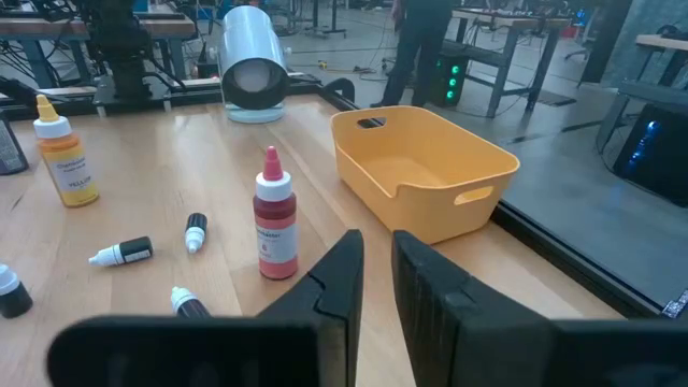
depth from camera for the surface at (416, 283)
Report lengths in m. 0.08 m
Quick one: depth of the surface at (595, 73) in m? 3.92 m
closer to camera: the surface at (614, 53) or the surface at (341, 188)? The surface at (341, 188)
